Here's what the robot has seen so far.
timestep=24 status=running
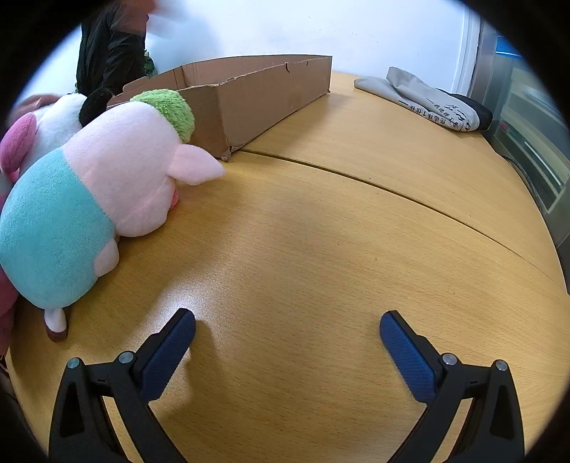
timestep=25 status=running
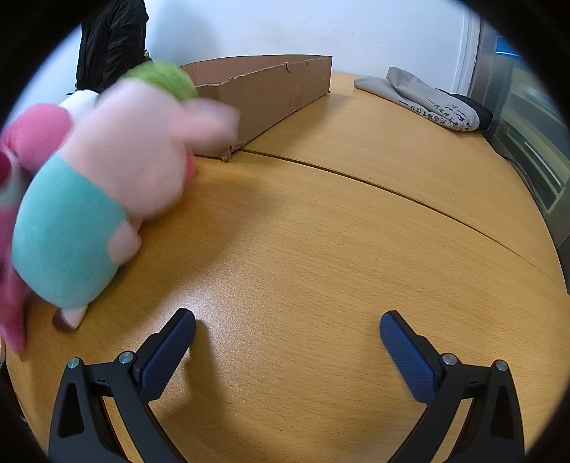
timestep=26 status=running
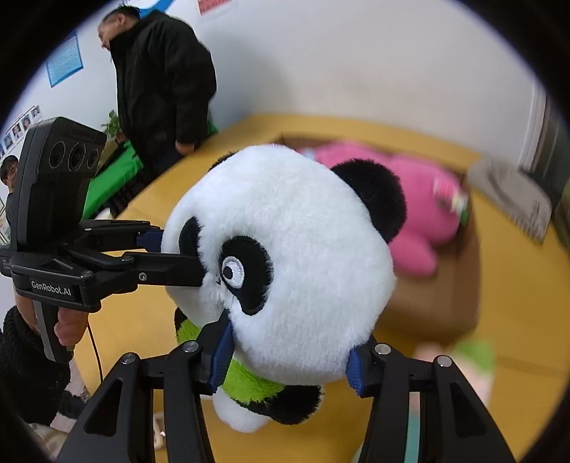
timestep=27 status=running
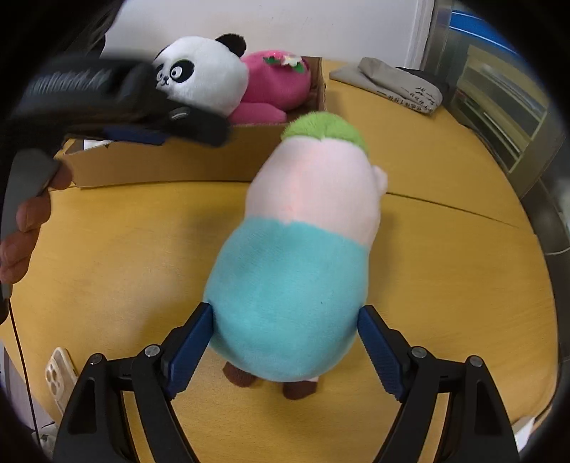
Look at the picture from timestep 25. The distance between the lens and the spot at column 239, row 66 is 37 cm.
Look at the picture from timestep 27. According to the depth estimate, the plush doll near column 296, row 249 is 11 cm from the camera.
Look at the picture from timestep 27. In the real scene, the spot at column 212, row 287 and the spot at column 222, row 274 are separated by 1 cm, point to point.
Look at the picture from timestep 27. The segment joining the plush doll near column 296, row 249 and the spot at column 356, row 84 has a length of 59 cm.
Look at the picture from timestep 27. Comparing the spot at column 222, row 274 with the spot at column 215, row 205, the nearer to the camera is the spot at column 222, row 274.
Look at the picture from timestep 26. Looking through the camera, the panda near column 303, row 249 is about 9 cm away.
